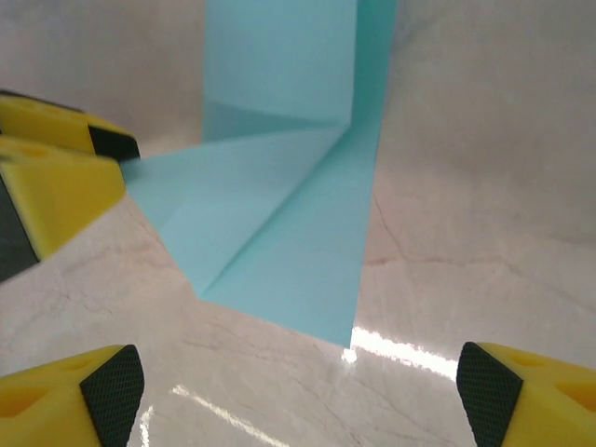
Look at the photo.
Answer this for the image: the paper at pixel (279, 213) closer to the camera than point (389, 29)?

no

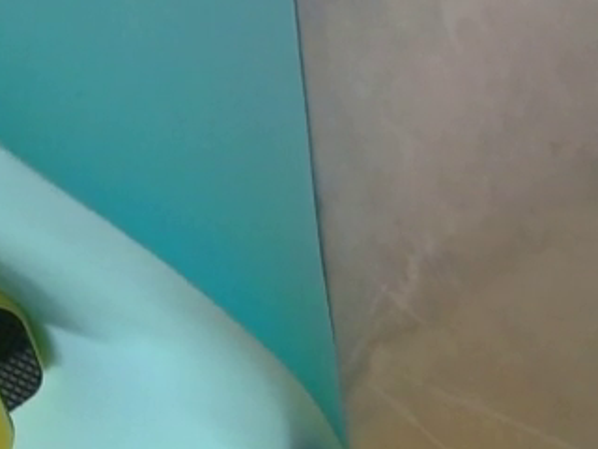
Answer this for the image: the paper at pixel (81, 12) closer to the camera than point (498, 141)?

no

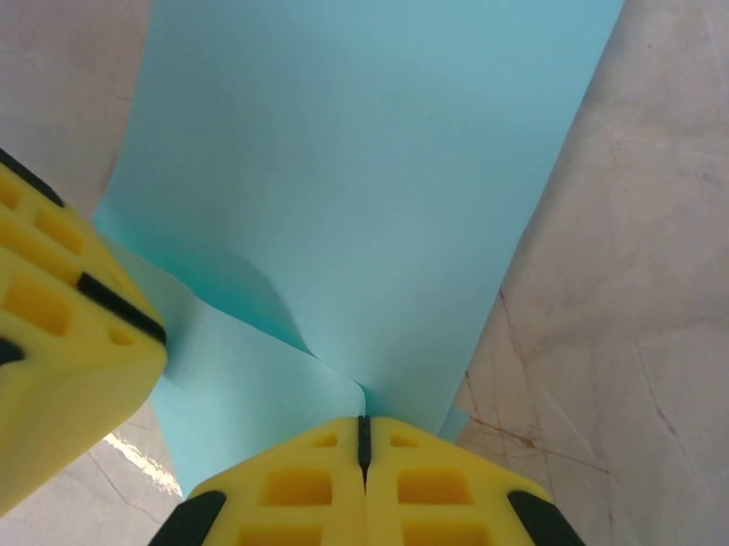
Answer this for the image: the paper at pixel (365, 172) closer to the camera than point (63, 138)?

yes

